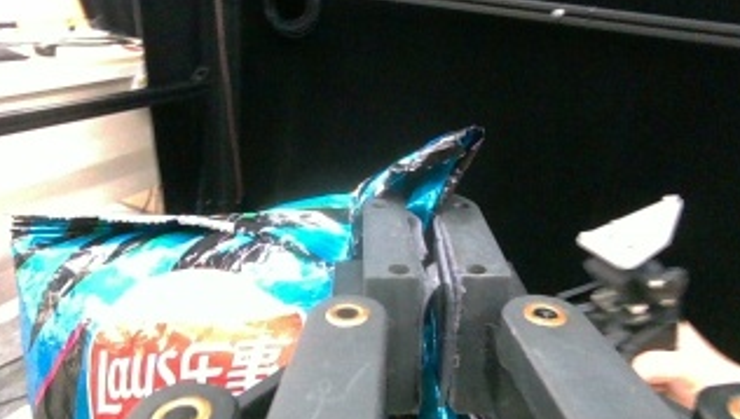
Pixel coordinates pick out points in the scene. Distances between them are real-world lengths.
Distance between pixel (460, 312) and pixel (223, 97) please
1.46 meters.
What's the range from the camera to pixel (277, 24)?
1.49 meters.
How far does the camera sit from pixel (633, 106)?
1.12 meters.
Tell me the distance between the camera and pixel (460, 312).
0.08 meters.
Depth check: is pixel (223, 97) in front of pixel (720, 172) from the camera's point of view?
No.
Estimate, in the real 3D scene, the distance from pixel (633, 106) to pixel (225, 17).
1.05 meters.
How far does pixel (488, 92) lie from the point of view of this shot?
1.28 meters.
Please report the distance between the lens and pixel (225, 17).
1.36 meters.
